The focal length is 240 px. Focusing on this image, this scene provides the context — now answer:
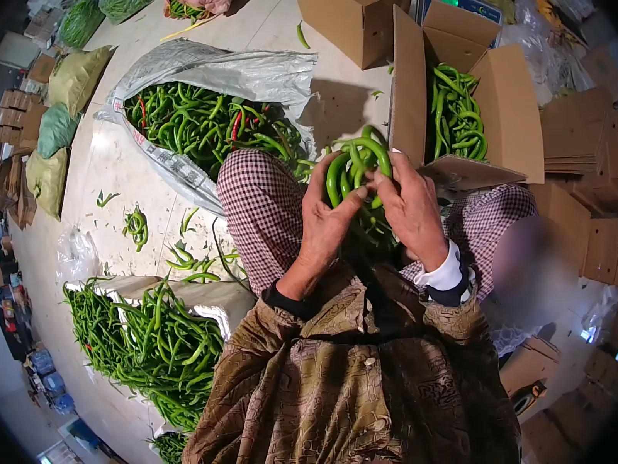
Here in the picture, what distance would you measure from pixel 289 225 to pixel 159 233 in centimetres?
75.6

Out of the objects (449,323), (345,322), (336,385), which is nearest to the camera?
(336,385)

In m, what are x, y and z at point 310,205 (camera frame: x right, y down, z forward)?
(0.002, -0.034, 0.303)

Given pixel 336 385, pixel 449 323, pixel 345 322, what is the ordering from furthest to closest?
pixel 345 322, pixel 449 323, pixel 336 385

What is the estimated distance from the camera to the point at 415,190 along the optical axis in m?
0.237

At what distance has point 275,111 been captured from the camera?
672 mm

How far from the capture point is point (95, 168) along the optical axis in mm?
911

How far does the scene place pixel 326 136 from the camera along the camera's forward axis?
2.365 feet

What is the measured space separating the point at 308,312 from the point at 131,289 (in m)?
0.708

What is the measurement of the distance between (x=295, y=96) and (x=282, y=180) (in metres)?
0.285

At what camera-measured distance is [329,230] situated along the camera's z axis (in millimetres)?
291

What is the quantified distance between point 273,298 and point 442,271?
221 mm

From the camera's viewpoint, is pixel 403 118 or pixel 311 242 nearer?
pixel 311 242

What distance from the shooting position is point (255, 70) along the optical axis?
50.4 cm

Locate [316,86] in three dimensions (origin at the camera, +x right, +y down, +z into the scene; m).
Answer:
(0.028, -0.479, 0.683)

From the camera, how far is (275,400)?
213 millimetres

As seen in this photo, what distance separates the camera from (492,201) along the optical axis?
311 mm

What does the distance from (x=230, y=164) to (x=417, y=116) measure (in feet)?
1.081

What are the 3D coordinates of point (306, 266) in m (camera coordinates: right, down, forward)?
(-0.004, 0.046, 0.309)

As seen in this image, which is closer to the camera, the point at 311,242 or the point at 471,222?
the point at 311,242

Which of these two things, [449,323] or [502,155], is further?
[502,155]

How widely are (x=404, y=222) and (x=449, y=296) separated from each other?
0.116 meters

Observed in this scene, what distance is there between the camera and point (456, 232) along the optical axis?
0.383 m
